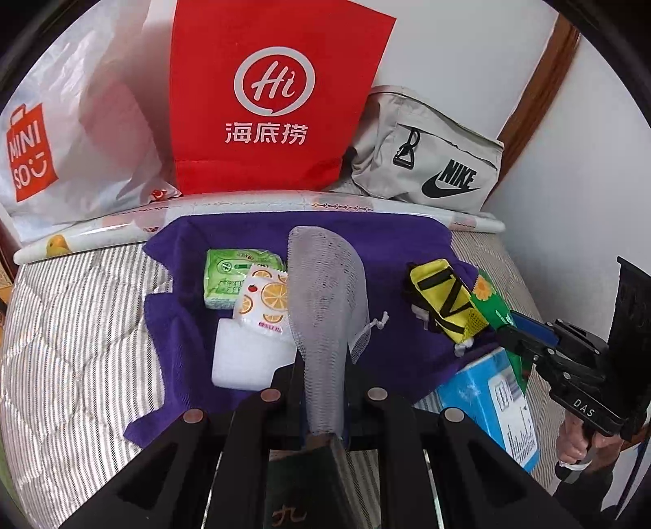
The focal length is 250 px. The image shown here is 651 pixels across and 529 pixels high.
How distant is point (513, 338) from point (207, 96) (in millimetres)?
356

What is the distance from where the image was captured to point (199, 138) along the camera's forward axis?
0.23m

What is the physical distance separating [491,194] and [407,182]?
17.57 inches

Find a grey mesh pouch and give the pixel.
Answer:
(326,301)

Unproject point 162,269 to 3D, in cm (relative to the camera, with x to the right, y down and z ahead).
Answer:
(-16.5, -1.4, 22.3)

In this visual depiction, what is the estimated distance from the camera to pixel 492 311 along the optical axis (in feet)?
0.49

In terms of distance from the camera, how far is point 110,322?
0.577ft

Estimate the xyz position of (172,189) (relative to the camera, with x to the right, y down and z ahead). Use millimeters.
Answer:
(-197, -123, 271)

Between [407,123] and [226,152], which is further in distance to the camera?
[407,123]

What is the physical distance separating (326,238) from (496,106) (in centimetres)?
64.8

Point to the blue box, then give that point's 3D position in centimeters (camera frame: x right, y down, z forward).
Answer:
(488, 403), at (15.3, 11.0, 17.0)

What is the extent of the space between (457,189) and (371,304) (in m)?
0.27

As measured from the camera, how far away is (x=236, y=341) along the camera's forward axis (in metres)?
0.17

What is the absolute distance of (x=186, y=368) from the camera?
151mm

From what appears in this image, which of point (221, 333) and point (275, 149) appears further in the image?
point (275, 149)

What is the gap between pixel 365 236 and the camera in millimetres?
303

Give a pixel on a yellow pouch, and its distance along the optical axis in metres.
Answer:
(444, 301), 0.257 metres

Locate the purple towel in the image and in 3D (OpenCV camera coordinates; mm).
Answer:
(391,248), at (91, -44, 314)

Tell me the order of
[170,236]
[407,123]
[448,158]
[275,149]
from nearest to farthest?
[170,236] → [275,149] → [407,123] → [448,158]

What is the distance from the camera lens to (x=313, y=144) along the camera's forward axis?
10.86 inches

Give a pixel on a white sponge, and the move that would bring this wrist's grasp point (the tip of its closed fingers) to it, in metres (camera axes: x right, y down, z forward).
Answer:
(248, 358), offset (-0.052, 0.019, 0.037)

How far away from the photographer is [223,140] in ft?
0.78
